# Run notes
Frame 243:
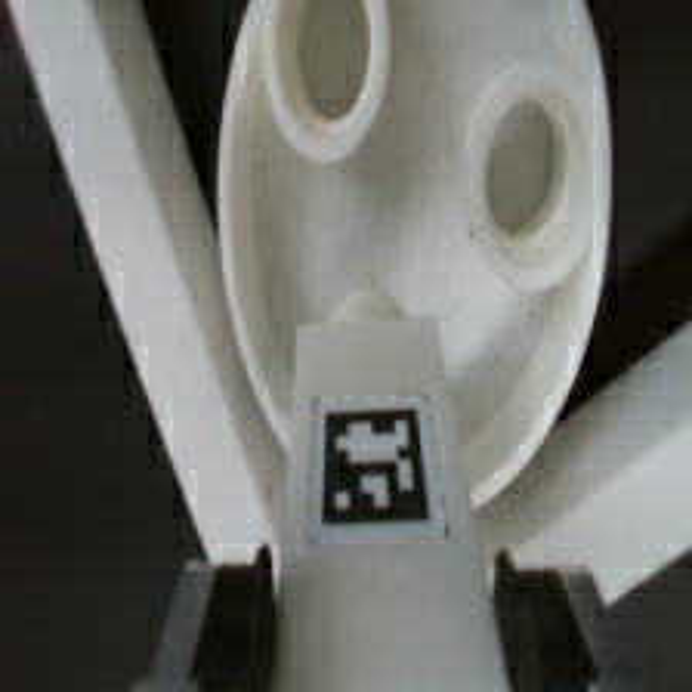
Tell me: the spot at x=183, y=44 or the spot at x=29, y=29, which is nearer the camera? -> spot at x=29, y=29
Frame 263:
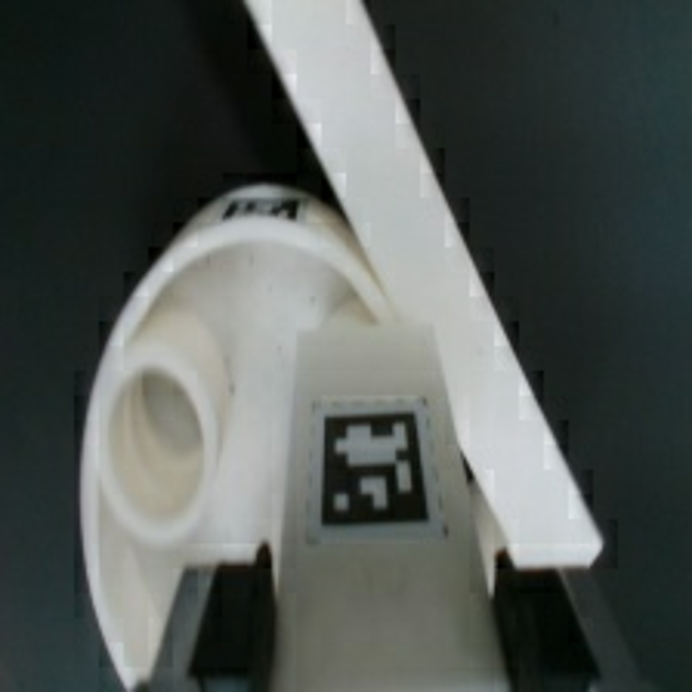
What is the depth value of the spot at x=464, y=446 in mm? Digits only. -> 136
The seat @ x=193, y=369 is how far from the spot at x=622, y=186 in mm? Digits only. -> 135
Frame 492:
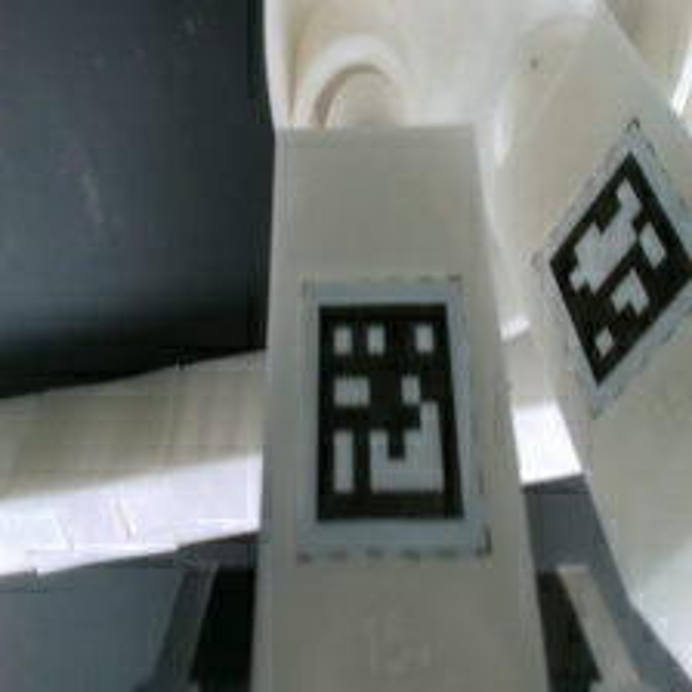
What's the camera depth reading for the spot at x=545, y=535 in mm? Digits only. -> 222
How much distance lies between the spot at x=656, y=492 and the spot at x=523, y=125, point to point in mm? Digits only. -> 59
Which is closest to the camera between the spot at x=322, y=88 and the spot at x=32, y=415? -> spot at x=322, y=88
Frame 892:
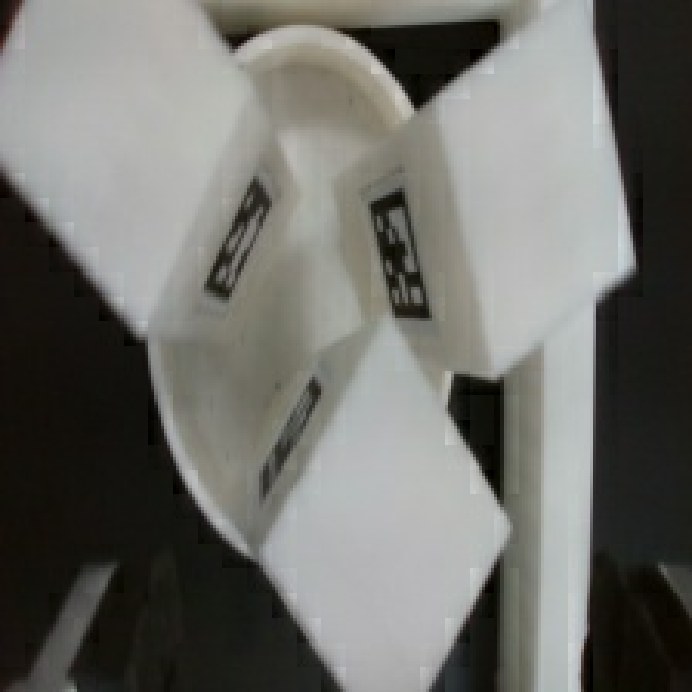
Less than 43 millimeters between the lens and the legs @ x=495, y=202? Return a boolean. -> false
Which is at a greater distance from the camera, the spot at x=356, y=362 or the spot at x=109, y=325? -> spot at x=109, y=325
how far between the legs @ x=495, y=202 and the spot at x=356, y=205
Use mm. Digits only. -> 54
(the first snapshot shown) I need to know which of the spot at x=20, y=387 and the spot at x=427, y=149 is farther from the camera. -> spot at x=20, y=387
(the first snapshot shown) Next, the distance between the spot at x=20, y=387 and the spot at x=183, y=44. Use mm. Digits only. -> 96
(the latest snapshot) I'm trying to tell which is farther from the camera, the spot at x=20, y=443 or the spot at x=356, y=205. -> spot at x=20, y=443
